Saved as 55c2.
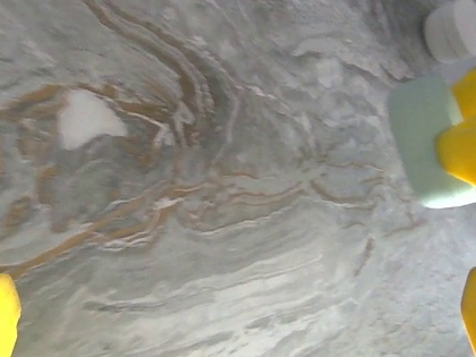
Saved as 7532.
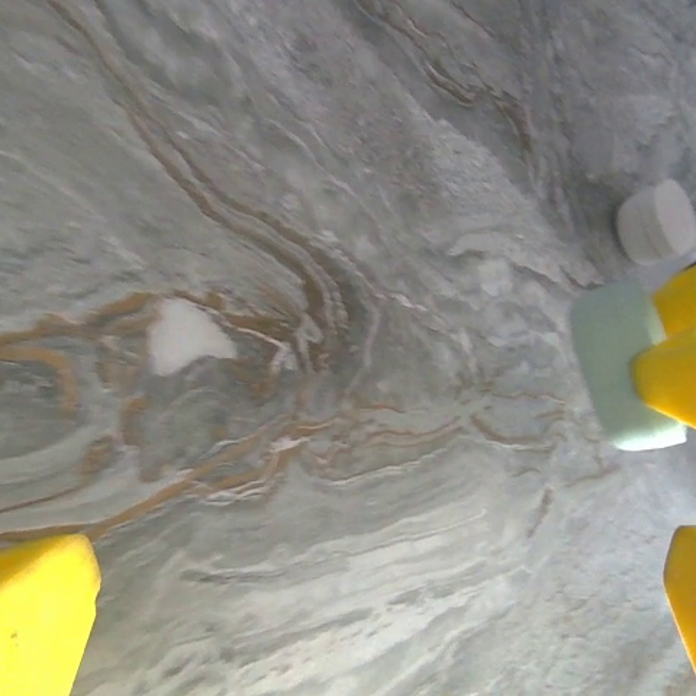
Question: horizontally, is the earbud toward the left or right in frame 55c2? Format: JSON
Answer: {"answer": "right"}

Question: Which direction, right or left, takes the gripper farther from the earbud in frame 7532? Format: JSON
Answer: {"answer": "left"}

